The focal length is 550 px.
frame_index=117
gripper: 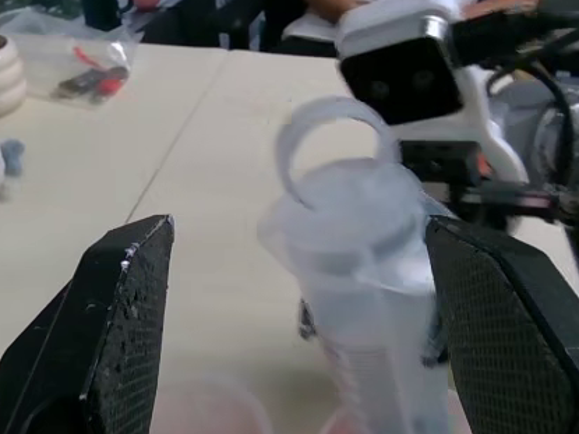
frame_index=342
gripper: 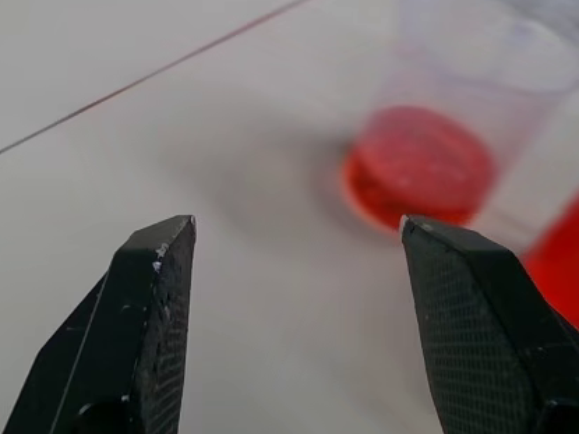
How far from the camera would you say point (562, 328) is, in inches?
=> 2.7
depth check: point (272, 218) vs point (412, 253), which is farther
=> point (272, 218)
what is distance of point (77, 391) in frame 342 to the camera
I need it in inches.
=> 2.3
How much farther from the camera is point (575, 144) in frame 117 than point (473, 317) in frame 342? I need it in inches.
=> 8.6
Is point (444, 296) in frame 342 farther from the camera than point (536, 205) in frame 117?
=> nope
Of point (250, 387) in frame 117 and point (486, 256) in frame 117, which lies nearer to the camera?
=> point (486, 256) in frame 117
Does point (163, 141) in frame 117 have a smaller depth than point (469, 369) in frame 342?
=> nope
